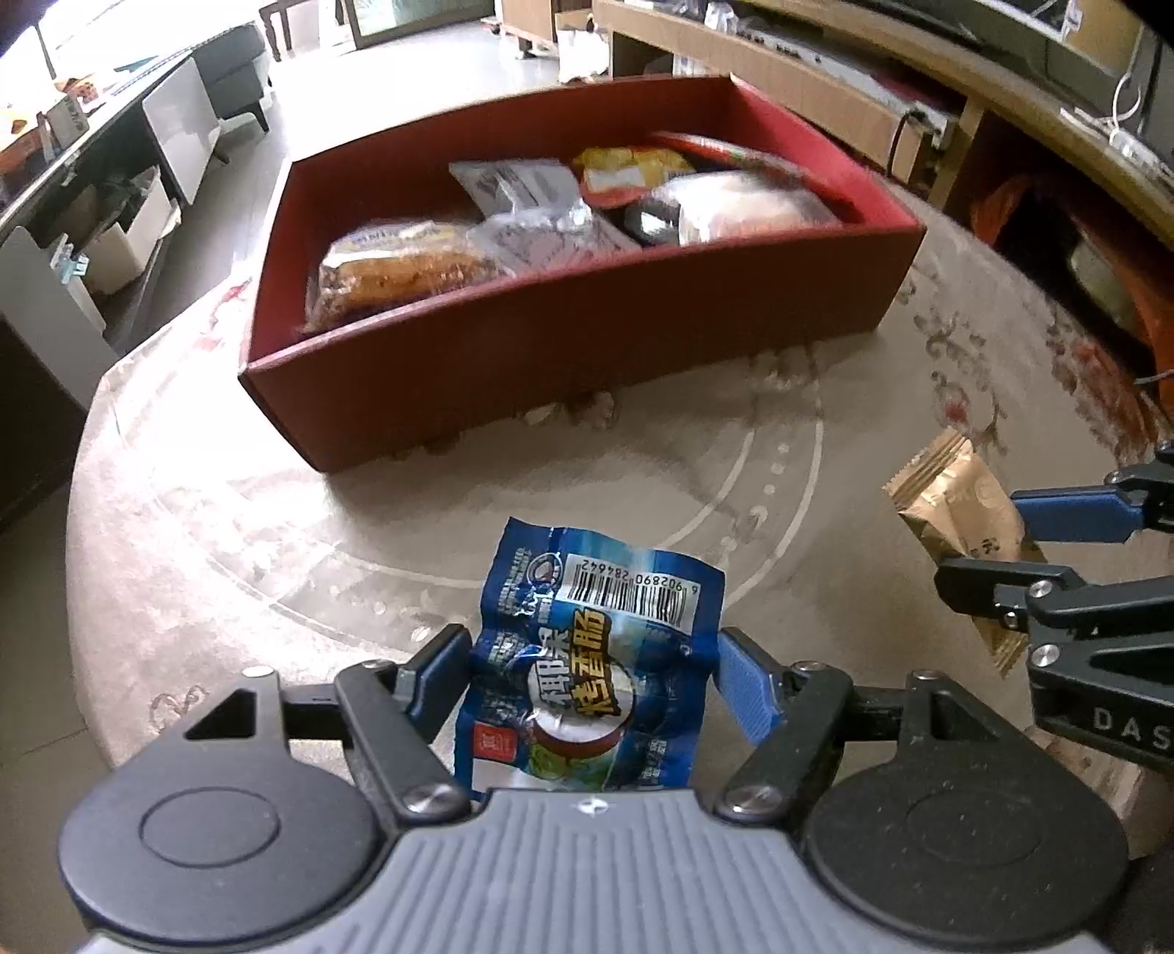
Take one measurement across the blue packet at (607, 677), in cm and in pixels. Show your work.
Actual size ≈ 6.3 cm
Endpoints: (472, 652), (704, 696)
Apparent size = √((704 − 472)² + (696 − 652)²) = 236 px
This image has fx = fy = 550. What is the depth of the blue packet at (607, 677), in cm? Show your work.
Depth = focal length × actual size / apparent size = 550 × 6.3 / 236 = 14.7 cm
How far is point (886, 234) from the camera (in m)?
0.181
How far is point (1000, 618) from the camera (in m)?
0.116
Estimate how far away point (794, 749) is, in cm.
7.2
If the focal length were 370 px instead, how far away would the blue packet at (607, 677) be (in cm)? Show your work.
Depth = focal length × actual size / apparent size = 370 × 6.3 / 236 = 9.9 cm
